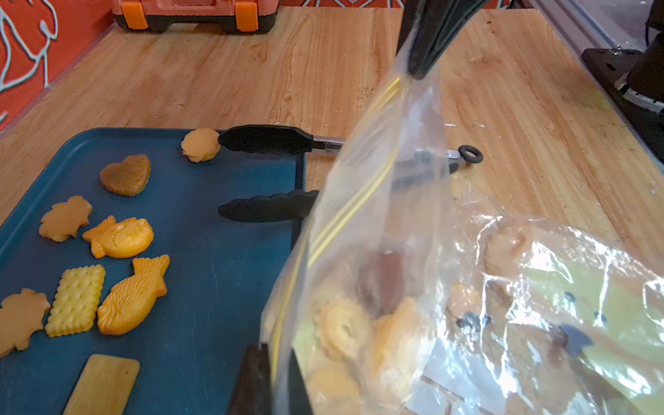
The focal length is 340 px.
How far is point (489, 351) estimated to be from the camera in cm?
26.2

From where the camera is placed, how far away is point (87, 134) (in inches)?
13.72

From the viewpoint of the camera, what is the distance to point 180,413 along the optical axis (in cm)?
21.3

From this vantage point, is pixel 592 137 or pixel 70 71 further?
pixel 70 71

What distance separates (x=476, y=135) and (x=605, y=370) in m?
0.218

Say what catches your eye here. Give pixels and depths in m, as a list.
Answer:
- dark blue rectangular plastic tray (213, 286): 0.263 m

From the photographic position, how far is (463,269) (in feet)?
0.979

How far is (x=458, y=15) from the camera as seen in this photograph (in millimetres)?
134

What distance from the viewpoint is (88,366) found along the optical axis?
0.217 metres

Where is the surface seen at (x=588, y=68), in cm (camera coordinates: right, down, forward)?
(32.9, -17.4, 49.5)

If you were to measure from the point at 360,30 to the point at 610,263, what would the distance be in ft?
1.360

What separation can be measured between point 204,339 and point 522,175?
0.319 m

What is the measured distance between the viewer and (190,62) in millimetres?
465

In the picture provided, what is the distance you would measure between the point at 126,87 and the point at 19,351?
0.330m

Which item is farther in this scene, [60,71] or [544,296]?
[60,71]

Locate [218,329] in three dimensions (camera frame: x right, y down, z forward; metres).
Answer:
(-0.082, 0.081, 0.244)

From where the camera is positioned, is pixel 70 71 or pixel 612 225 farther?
pixel 70 71

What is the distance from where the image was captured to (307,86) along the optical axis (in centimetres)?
44.1
